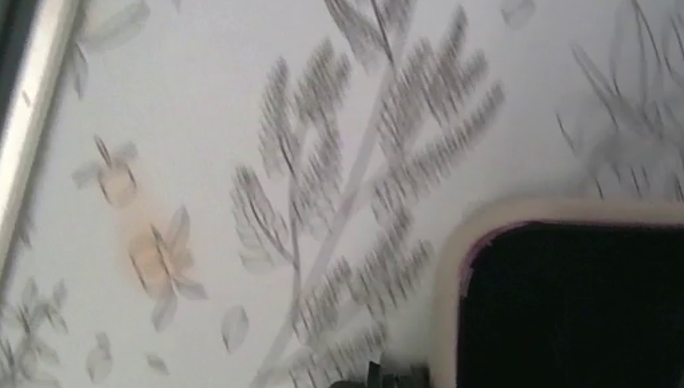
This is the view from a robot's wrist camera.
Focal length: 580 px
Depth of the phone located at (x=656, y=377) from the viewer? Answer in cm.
9.1
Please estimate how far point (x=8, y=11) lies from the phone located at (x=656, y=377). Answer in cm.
12.3
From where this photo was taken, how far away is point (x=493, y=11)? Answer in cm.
9.2
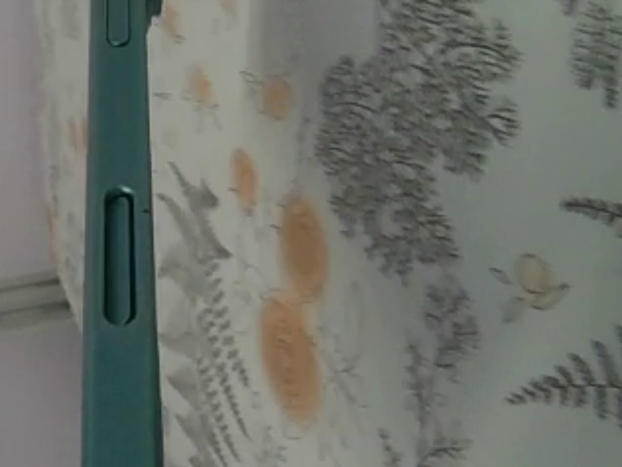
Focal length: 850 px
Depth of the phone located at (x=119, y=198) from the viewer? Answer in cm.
9.3
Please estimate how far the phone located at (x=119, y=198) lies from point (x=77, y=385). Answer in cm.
54.0
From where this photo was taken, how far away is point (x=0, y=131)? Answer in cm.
58.3
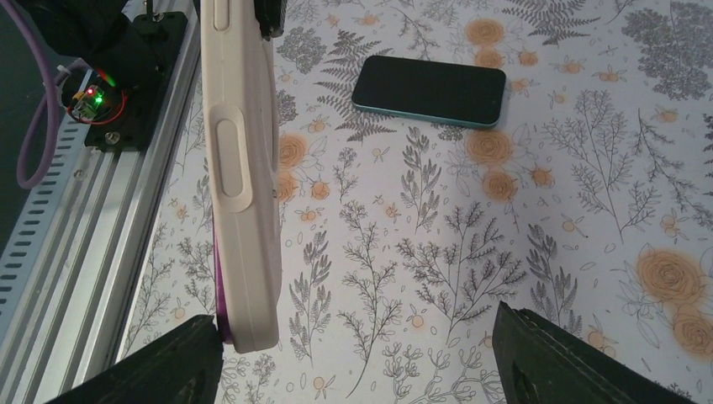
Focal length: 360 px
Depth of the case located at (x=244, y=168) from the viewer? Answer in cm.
9.1
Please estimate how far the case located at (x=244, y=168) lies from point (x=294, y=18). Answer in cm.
41.4
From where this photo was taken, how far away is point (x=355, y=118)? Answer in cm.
36.9
